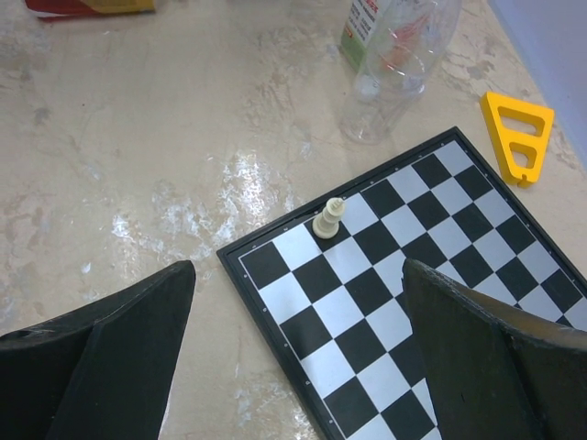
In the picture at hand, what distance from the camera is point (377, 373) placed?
1.028 ft

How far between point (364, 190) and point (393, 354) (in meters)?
0.164

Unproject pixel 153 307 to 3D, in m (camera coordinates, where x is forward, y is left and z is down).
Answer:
(0.109, 0.045, 0.025)

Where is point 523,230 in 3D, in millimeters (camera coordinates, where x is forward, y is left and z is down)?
(389, -242, 5)

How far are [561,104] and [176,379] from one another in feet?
1.938

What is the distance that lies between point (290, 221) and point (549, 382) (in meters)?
0.300

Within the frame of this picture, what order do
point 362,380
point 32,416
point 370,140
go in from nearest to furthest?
point 32,416 < point 362,380 < point 370,140

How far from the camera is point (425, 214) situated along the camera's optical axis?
378 mm

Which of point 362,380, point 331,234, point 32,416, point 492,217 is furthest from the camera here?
point 492,217

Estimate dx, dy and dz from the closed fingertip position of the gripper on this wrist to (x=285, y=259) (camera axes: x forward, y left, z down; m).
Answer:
(0.191, 0.013, 0.014)

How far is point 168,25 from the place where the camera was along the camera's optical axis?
452mm

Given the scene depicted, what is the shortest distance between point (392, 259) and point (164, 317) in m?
0.272

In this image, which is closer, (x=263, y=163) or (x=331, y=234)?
(x=331, y=234)

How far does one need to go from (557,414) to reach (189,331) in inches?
12.08

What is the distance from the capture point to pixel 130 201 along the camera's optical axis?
14.23 inches

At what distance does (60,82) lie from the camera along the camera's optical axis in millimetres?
400

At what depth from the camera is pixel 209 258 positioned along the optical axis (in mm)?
352

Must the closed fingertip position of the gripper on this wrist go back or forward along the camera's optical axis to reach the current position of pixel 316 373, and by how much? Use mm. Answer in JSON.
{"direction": "forward", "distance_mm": 158}

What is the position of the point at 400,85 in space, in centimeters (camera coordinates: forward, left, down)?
(33.8, -9.4, -13.2)

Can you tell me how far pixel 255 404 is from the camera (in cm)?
31.0

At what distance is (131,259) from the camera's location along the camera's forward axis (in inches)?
13.42

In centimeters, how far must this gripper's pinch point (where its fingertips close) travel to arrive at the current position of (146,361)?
6.6

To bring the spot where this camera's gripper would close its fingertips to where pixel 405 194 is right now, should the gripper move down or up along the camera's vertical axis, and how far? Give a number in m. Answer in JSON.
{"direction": "up", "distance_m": 0.051}

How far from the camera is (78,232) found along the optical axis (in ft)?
1.125

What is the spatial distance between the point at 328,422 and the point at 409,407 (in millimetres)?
71

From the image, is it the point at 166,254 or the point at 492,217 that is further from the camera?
the point at 492,217

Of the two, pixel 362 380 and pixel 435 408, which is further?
pixel 362 380
